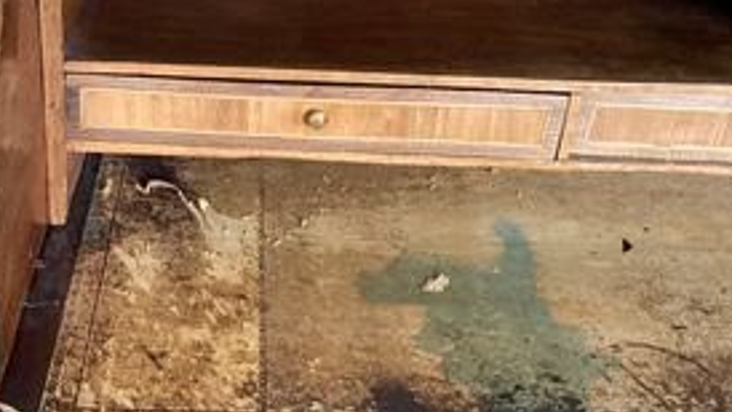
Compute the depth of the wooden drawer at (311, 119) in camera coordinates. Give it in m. Approximately 1.35 metres
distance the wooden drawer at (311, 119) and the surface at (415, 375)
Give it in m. Approximately 0.22 metres
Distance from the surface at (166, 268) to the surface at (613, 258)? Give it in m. Approximately 0.37 metres
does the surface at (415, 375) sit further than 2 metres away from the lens No
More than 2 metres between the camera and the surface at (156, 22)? No
